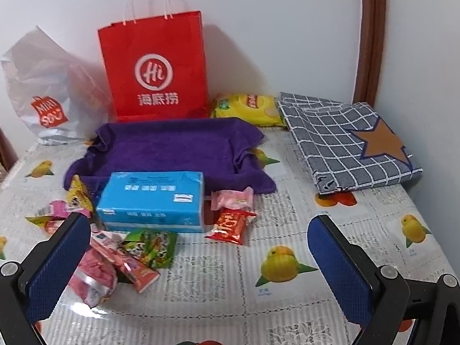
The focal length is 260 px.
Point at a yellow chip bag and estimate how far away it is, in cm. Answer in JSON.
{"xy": [255, 109], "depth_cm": 61.8}
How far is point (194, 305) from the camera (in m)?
0.269
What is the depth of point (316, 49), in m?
0.621
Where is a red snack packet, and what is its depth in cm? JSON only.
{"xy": [227, 229], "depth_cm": 35.1}
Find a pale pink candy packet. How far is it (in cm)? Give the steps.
Location: (230, 199)
Opposite edges: (211, 198), (253, 198)
Apparent size = 253 - 211 = 42 px
True size ≈ 6.9 cm
Distance from the camera = focal length × true size / apparent size = 260 × 6.9 / 42 = 42.7 cm
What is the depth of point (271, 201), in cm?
41.3
